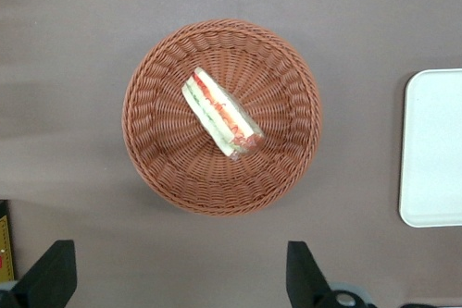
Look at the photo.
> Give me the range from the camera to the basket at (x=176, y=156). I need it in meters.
0.582 meters.
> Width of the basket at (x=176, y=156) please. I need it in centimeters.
29.0 centimeters.
